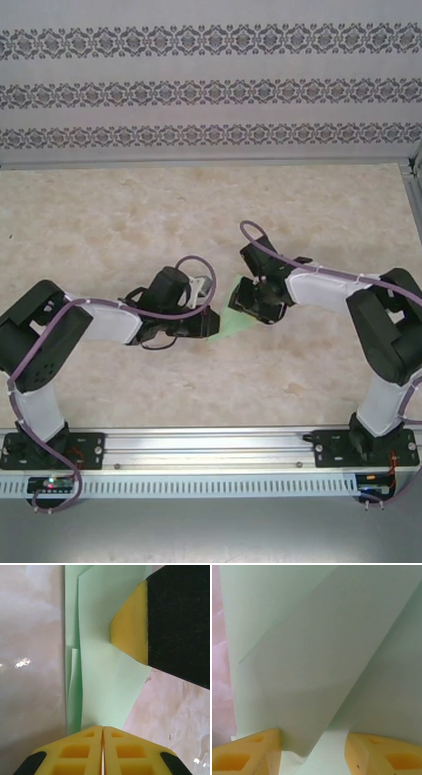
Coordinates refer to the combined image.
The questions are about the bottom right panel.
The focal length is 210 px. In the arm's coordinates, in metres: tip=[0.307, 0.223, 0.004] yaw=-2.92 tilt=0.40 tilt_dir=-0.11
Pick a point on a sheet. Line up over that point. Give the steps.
Sheet: pixel (333, 634)
Going straight down, the gripper lands at: (318, 738)
Offset right in the image ≈ 0.005 m
Offset up in the image ≈ 0.047 m
Image right, in the arm's axes = (cos(yaw), sin(yaw)) = (cos(-2.92), sin(-2.92)) = (-0.976, -0.220)
Image up, in the arm's axes = (-sin(yaw), cos(yaw)) = (0.220, -0.976)
Move = offset right * image right + offset up * image up = 0.005 * (-0.976, -0.220) + 0.047 * (0.220, -0.976) = (0.005, -0.047) m
Target = tip + move = (0.307, 0.223) + (0.005, -0.047) = (0.312, 0.176) m
Length of the move = sqrt(0.005^2 + (-0.047)^2) = 0.047 m
Already lined up (within 0.02 m)? 0.047 >= 0.02, so no
